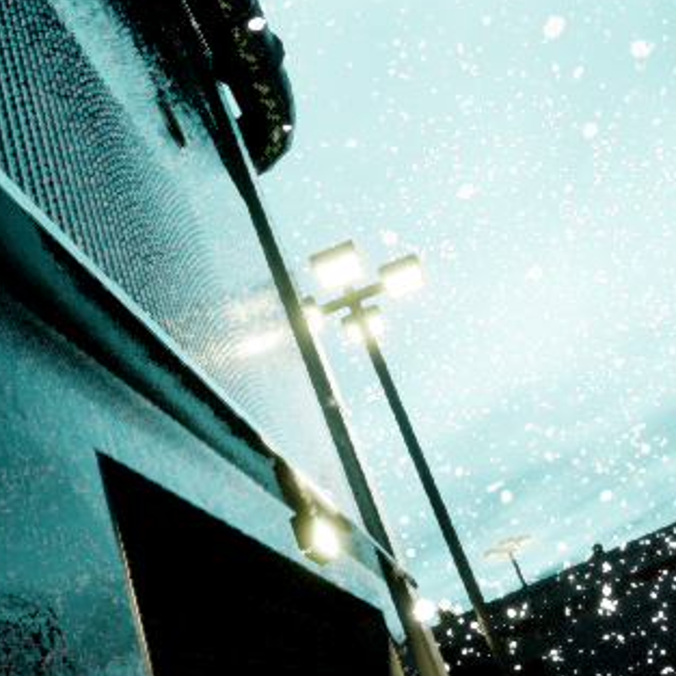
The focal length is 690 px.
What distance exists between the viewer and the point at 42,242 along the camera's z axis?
246cm

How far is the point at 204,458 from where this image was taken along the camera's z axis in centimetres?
369

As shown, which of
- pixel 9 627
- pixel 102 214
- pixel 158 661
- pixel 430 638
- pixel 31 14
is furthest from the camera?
pixel 430 638

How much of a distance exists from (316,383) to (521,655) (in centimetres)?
4927

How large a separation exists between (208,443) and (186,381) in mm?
644

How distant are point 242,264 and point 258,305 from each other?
549 mm

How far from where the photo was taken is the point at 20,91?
12.2 feet

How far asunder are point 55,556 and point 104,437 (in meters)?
0.73

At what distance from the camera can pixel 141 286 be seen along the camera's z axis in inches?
161

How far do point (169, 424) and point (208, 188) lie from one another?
5109 mm

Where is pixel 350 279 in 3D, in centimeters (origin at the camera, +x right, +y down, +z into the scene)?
(28, -83, 1122)

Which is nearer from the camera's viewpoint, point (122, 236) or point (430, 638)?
point (122, 236)

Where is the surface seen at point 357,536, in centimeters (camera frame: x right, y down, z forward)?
(18, 179, 602)

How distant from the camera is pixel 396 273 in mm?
11389

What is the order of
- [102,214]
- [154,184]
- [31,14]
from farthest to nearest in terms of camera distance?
[154,184], [31,14], [102,214]

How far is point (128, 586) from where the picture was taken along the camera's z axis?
233cm

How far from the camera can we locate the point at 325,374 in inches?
374

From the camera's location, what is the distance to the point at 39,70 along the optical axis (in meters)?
4.18

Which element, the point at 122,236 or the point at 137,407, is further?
the point at 122,236

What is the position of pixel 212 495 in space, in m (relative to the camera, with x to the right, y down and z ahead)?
(-0.61, 0.81, 3.54)

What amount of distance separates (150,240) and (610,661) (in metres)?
54.9

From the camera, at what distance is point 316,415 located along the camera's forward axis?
8.47m
